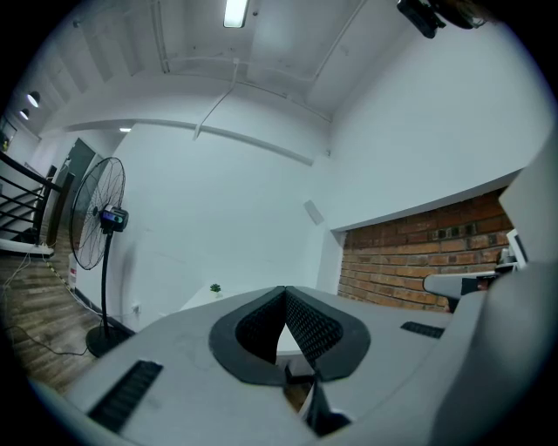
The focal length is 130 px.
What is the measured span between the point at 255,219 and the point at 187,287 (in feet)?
2.43

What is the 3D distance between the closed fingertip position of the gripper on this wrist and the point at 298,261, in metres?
1.01

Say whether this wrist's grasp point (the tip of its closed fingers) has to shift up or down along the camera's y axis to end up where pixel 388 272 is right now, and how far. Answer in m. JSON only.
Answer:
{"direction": "down", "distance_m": 0.223}

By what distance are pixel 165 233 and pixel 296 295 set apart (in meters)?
1.16

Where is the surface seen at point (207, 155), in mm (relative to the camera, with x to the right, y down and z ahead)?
(-672, -619, 1028)

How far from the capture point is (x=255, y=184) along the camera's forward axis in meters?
1.11

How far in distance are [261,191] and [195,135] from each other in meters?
0.89

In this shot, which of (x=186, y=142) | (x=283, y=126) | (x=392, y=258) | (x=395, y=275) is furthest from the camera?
(x=283, y=126)

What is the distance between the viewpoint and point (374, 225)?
0.79 metres

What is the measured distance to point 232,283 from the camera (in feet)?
2.94

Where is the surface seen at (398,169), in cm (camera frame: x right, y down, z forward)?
(64.0, -29.5, 54.6)

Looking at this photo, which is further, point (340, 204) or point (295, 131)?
point (295, 131)

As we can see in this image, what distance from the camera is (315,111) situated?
1438 millimetres

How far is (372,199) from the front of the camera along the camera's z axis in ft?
2.29

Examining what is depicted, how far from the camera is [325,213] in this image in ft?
3.50

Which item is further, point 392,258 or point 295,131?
point 295,131

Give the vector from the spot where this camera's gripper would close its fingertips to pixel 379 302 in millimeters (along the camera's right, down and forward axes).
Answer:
(549, 397, 465)

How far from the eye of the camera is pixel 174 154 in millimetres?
939

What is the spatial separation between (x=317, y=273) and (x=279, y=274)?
300 mm

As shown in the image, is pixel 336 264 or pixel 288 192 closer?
pixel 336 264

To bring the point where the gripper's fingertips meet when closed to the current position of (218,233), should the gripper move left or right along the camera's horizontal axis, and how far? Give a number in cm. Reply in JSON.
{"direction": "left", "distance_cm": 48.3}

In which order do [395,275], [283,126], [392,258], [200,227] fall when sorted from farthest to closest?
1. [283,126]
2. [200,227]
3. [392,258]
4. [395,275]

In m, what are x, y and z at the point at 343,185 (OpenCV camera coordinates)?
(0.519, -0.318, 1.007)

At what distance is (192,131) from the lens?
3.363 ft

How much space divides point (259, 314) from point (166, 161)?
1.46m

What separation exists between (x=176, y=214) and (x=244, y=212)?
0.55m

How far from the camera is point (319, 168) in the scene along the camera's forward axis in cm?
116.3
